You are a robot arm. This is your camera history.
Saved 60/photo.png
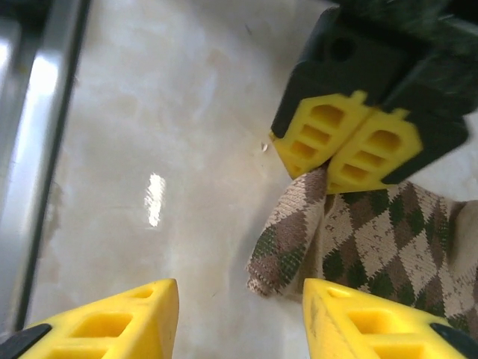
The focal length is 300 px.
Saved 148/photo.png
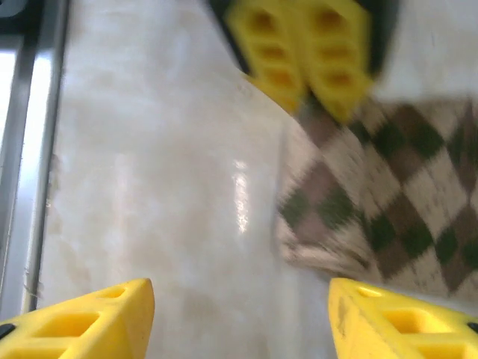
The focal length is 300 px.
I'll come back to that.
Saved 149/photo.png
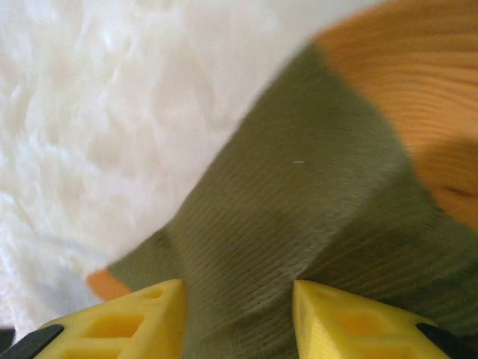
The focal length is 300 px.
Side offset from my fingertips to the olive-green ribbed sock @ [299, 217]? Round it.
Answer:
Right: 2 cm
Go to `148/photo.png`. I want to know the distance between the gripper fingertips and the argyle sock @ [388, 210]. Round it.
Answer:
7 cm
